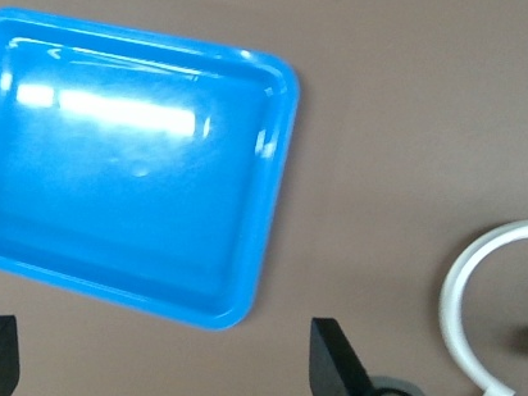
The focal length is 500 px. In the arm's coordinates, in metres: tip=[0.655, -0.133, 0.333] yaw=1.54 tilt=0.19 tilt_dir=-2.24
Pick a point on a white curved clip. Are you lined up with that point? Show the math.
White curved clip: at (496, 395)
Where the gripper would land: (238, 228)
Gap right in the image ~ 0.227 m
Gap up in the image ~ -0.145 m
Image right, in the arm's axes = (cos(yaw), sin(yaw)) = (cos(1.54), sin(1.54)) = (0.031, 1.000)
Image up, in the arm's axes = (-sin(yaw), cos(yaw)) = (-1.000, 0.031)
Move = gap right * image right + gap up * image up = 0.227 * (0.031, 1.000) + (-0.145) * (-1.000, 0.031) = (0.152, 0.223) m
New position = tip + move = (0.655, -0.133) + (0.152, 0.223) = (0.807, 0.090) m
Distance to move = sqrt(0.152**2 + 0.223**2) = 0.270 m
Lined up (within 0.02 m)? 0.270 >= 0.02, so no
